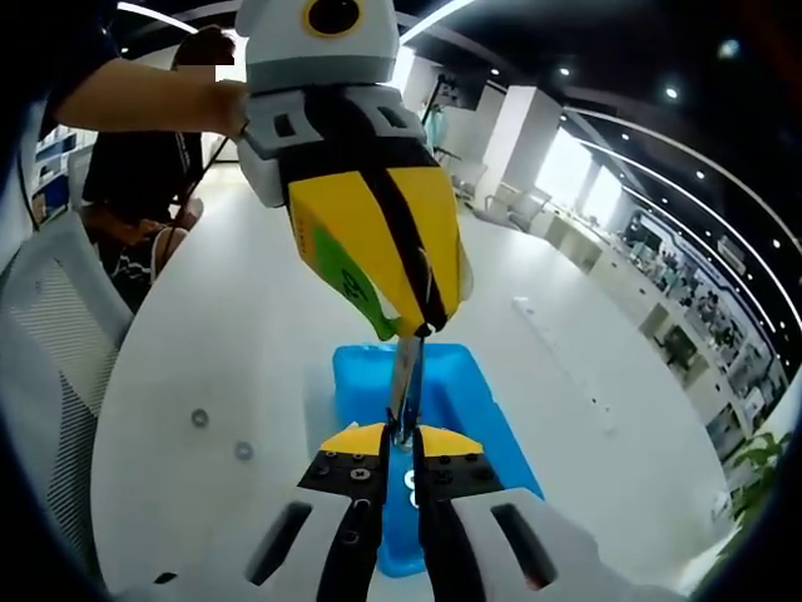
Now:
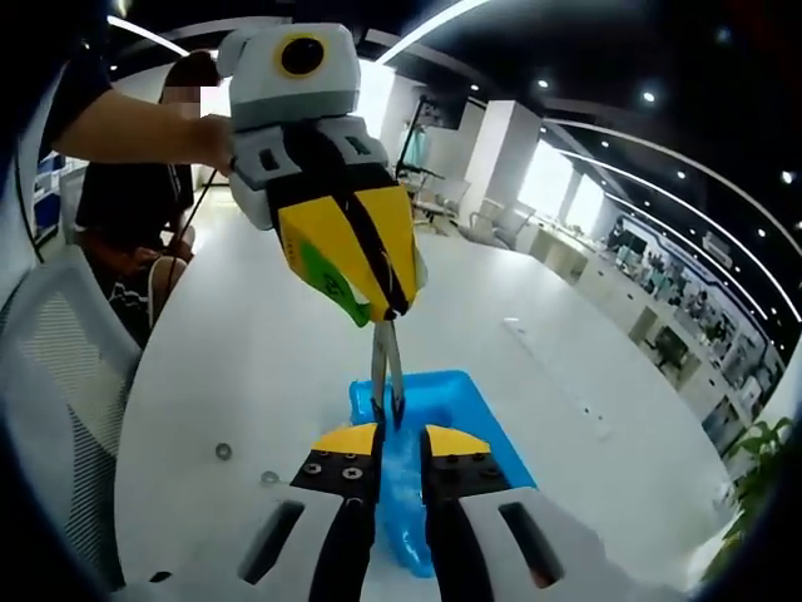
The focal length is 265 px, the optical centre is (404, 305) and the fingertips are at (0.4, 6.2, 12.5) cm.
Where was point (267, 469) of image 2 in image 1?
[243, 440]
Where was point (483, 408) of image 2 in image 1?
[484, 389]
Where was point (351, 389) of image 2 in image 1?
[332, 355]
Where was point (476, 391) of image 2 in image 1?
[477, 370]
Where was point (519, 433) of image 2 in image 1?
[521, 419]
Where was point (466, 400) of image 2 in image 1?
[465, 379]
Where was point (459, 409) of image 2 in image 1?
[456, 387]
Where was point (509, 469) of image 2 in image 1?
[504, 466]
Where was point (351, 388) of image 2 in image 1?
[336, 355]
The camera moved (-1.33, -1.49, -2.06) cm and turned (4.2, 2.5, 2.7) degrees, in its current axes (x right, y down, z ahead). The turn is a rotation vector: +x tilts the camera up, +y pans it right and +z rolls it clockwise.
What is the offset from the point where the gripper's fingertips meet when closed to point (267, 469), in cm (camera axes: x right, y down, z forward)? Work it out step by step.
Match in image 1: (243, 440)
Lens distortion: too large to triangulate
Estimated depth: about 16.6 cm
Right of the camera: about -11.2 cm
Down from the camera: about 13.4 cm
From the fingertips = (right, down, depth) - fingertips = (-11.2, 13.4, 16.6) - (0.4, 6.2, 12.5) = (-11.6, 7.2, 4.1) cm
Would the fingertips close on that exact spot? no
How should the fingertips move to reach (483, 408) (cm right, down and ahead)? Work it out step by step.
Match in image 1: (484, 389)
Lens distortion: small
Without the rotation = (484, 389) rotated by (-4.2, -2.5, -2.7) degrees = (478, 406)
Parallax in x = 478 - 483 = -5 px, too small to triangulate
Estimated depth: about 22.9 cm
Right of the camera: about 7.4 cm
Down from the camera: about 9.6 cm
From the fingertips = (right, down, depth) - fingertips = (7.4, 9.6, 22.9) - (0.4, 6.2, 12.5) = (7.0, 3.4, 10.4) cm
Would the fingertips close on that exact spot? no
